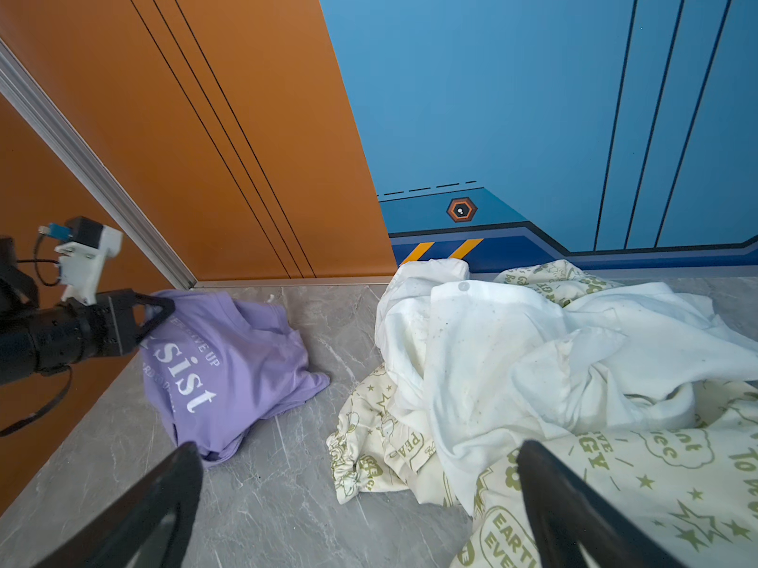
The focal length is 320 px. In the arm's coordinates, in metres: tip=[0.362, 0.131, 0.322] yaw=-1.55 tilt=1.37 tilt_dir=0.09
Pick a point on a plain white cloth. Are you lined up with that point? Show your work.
Plain white cloth: pixel (555, 354)
Spot straight below the gripper: below the picture
Gap right in the picture ≈ 0.119 m
Gap up in the picture ≈ 0.121 m
Picture right, in the arm's axes = (cos(yaw), sin(yaw)) = (cos(-1.55), sin(-1.55)) = (0.021, -1.000)
Picture up, in the arm's axes = (-sin(yaw), cos(yaw)) = (1.000, 0.021)
Move = gap right × picture right + gap up × picture up = 0.119 × (0.021, -1.000) + 0.121 × (1.000, 0.021) = (0.123, -0.116) m
Goal = tip + move = (0.362, 0.131) + (0.123, -0.116) = (0.485, 0.015) m
Length of the move = √(0.123² + (-0.116)²) = 0.169 m
Lined up (within 0.02 m)? 0.169 ≥ 0.02, so no
